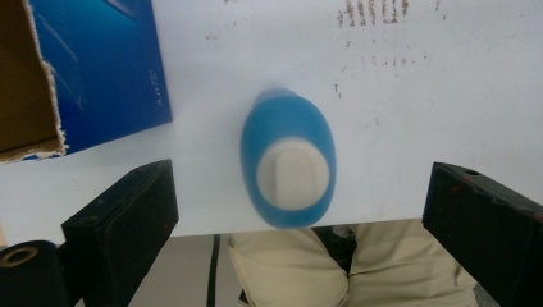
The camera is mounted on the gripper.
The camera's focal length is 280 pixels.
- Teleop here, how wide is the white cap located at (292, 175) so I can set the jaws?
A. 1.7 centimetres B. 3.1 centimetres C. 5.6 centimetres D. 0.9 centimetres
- B.
